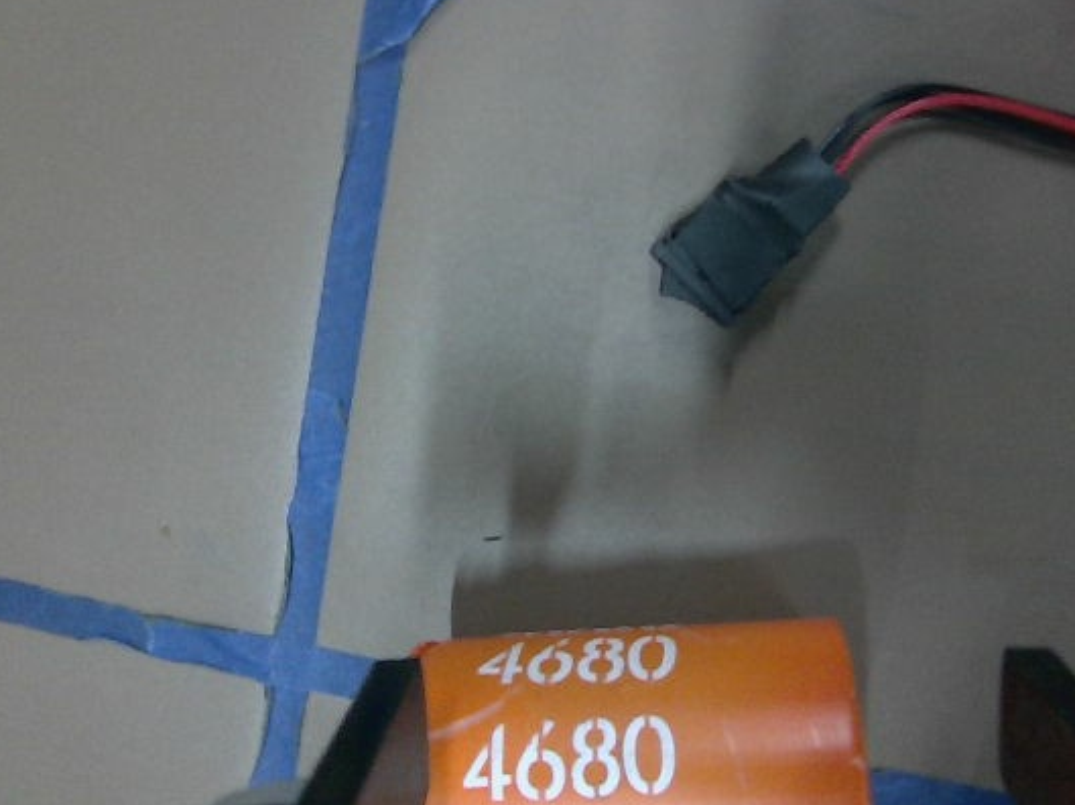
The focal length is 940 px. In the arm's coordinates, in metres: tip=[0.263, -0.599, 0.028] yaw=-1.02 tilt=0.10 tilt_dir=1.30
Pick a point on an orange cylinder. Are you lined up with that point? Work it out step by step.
Orange cylinder: pixel (657, 718)
Where the gripper would land: (704, 675)
Offset right in the image ≈ -0.008 m
Offset up in the image ≈ -0.006 m
Image right, in the arm's axes = (cos(yaw), sin(yaw)) = (cos(-1.02), sin(-1.02)) = (0.523, -0.852)
Image up, in the arm's axes = (-sin(yaw), cos(yaw)) = (0.852, 0.523)
Move = offset right × image right + offset up × image up = -0.008 × (0.523, -0.852) + (-0.006) × (0.852, 0.523) = (-0.009, 0.004) m
Target = tip + move = (0.263, -0.599) + (-0.009, 0.004) = (0.254, -0.595) m
Distance to move = √((-0.009)² + 0.004²) = 0.010 m
Lined up (within 0.02 m)? 0.010 < 0.02, so yes
